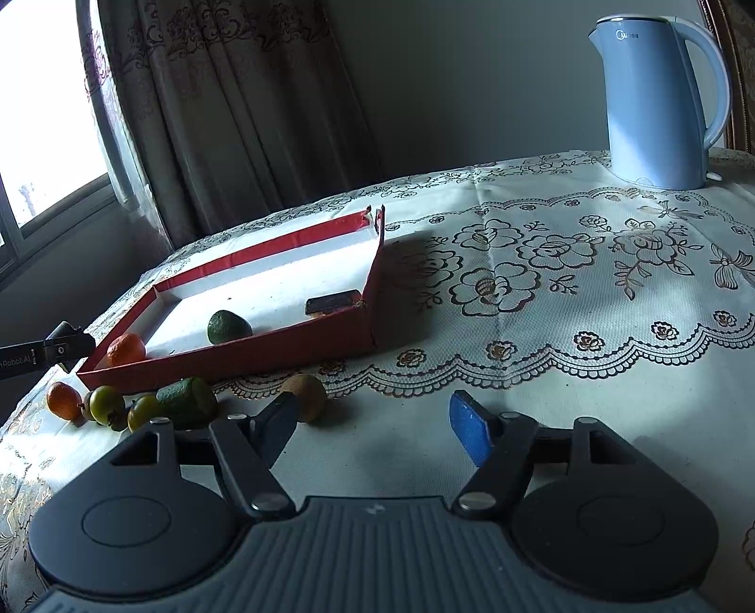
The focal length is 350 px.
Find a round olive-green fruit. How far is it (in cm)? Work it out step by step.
Position in the image: (307, 388)
Opposite edges: (294, 375), (318, 416)
Span in the image = sqrt((318 - 294)^2 + (416 - 375)^2) = 48 px
Physical span ≈ 2.6 cm
Distance from the camera = focal length * physical span / span in the image = 350 * 2.6 / 48 = 19.0 cm
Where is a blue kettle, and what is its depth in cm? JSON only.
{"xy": [646, 130], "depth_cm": 29.0}
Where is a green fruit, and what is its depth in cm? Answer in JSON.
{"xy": [226, 326], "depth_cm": 26.1}
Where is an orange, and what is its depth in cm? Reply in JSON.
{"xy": [127, 350], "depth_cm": 28.1}
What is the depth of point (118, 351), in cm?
27.6
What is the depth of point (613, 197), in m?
0.313
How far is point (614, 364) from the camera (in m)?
0.152
